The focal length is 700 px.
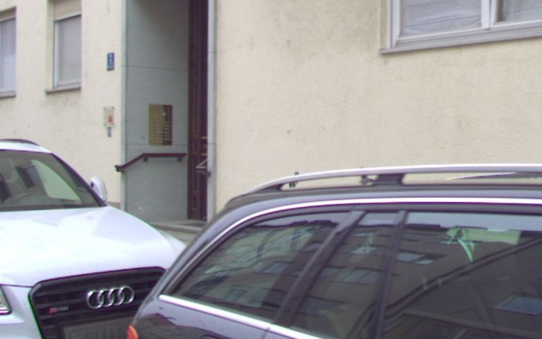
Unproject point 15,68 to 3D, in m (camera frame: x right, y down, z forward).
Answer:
(-4.47, -1.76, 13.10)

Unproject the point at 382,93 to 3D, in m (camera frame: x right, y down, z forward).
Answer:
(1.09, -0.72, 6.73)

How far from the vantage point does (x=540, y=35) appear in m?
5.47

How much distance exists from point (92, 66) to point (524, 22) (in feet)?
23.4

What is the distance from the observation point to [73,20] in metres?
12.0

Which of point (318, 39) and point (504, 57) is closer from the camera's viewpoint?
point (504, 57)

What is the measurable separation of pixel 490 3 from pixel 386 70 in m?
1.19

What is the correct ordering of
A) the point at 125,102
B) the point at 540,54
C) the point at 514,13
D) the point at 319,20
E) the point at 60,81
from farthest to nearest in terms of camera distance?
the point at 60,81, the point at 125,102, the point at 319,20, the point at 514,13, the point at 540,54

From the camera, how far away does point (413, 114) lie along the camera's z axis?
6.47 meters

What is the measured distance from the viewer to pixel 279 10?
25.7 ft

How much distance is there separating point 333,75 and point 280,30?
0.98 m

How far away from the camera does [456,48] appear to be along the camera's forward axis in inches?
240

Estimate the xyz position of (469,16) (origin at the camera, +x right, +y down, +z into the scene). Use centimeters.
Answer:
(182, -136, 624)

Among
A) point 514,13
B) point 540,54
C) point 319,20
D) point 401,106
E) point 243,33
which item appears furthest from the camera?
point 243,33

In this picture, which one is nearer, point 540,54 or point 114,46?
point 540,54

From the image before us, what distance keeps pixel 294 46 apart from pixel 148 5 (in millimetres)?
3465

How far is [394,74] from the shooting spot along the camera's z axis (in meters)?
6.60

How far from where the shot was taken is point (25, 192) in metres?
6.25

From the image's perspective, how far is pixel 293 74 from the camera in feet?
25.1

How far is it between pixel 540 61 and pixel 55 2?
8.92 meters

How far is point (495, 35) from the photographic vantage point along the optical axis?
592 cm

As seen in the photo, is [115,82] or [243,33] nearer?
[243,33]

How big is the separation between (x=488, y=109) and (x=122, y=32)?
6.02 m
